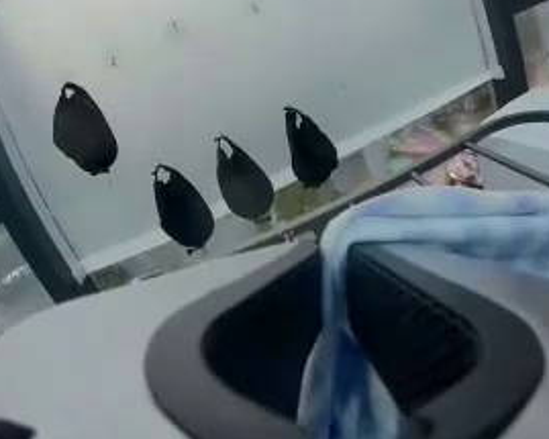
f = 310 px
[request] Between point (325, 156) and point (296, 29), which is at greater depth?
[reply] point (325, 156)
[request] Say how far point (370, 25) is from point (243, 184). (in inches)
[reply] 24.5
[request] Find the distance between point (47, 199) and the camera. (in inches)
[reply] 34.6
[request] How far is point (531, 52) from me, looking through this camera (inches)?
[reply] 43.4
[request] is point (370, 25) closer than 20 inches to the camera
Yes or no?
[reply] no
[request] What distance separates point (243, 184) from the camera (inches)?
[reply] 36.2
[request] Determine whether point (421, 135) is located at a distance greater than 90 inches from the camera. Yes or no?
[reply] no
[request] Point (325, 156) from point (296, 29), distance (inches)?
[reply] 15.2
